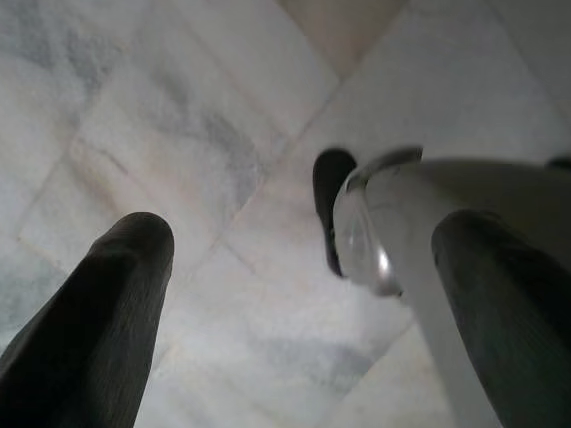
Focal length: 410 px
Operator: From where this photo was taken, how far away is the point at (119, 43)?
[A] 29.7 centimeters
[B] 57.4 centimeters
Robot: [B]
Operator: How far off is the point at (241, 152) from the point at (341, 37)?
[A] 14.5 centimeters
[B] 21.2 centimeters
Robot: [B]
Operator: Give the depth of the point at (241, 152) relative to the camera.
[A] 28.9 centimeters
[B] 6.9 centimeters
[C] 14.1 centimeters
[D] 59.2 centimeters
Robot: [D]
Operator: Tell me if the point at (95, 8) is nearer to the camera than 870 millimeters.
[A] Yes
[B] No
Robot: [A]
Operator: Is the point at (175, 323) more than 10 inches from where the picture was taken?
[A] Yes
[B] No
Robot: [A]
